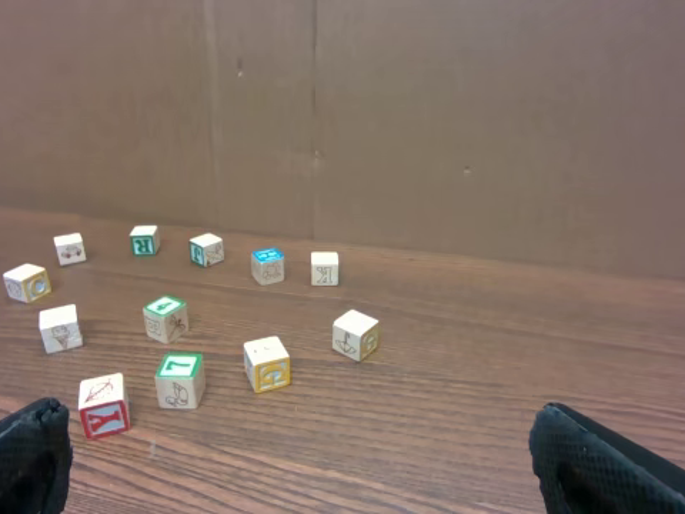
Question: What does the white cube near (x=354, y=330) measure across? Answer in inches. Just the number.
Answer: 1.7

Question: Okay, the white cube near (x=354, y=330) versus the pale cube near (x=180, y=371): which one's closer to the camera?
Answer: pale cube

